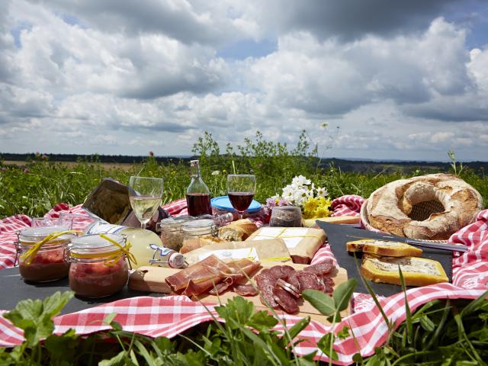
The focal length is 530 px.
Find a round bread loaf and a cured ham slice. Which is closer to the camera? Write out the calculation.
Round bread loaf: at (424, 207), depth ≈ 142.0 cm
Cured ham slice: at (198, 276), depth ≈ 83.9 cm
Comparison: 83.9 < 142.0
Closer: cured ham slice
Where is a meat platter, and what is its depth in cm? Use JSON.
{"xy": [261, 283], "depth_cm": 83.4}
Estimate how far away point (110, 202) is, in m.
1.19
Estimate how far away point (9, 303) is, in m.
0.82
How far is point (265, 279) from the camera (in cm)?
84.1
